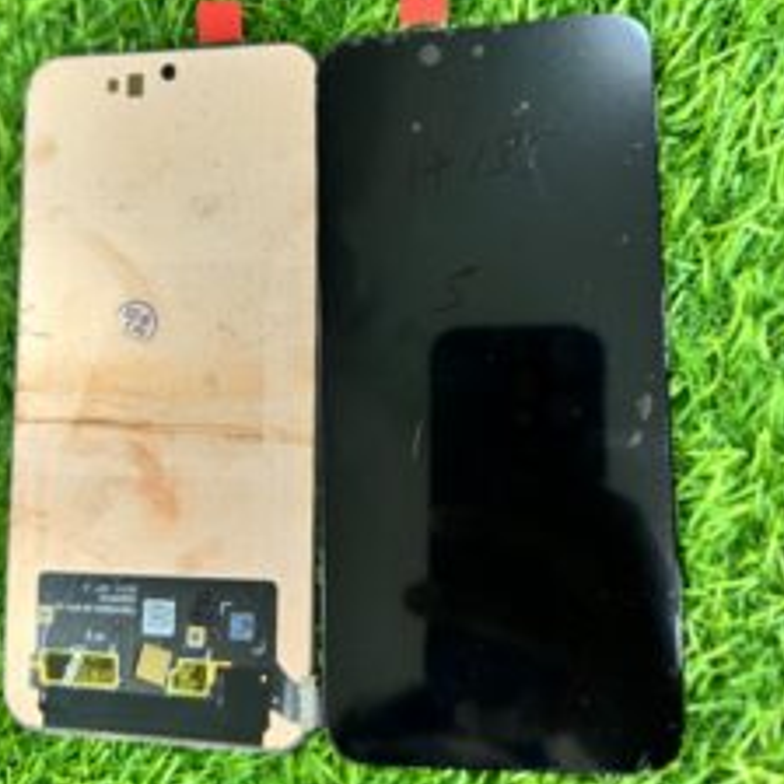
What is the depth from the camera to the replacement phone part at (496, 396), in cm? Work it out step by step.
Opposite edges: (492, 25), (506, 771)
True size across the view ≈ 16.0 cm
Apparent size = √((506 - 492)² + (771 - 25)²) = 746 px
Focal length ≈ 970 px
Distance from the camera = focal length · true size / apparent size = 970 · 16.0 / 746 = 20.8 cm
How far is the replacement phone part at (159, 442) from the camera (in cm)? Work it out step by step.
Opposite edges: (159, 50), (159, 743)
True size across the view ≈ 15.9 cm
Apparent size = 743 - 50 = 693 px
Distance from the camera = focal length · true size / apparent size = 970 · 15.9 / 693 = 22.3 cm
